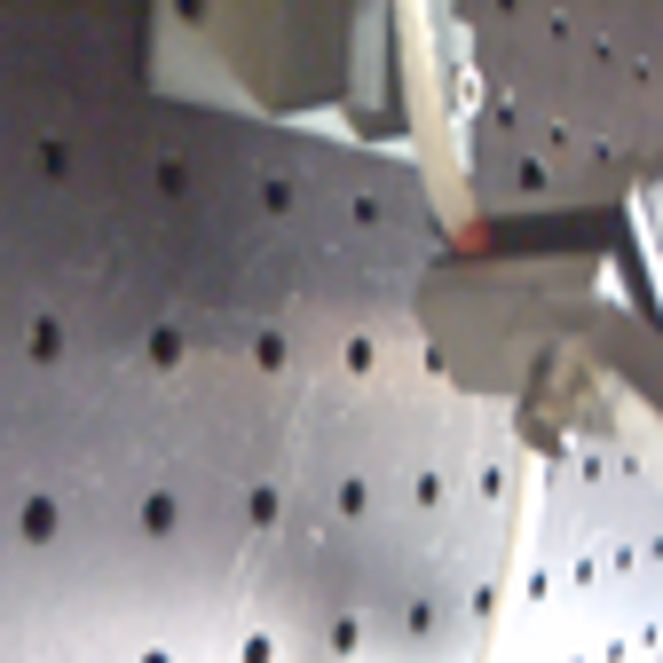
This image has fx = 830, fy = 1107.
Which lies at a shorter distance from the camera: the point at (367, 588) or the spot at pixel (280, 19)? The spot at pixel (280, 19).
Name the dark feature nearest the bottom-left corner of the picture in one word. Hole
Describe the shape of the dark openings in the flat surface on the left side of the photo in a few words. Small and round
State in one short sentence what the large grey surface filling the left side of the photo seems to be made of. It seems to be made of metal.
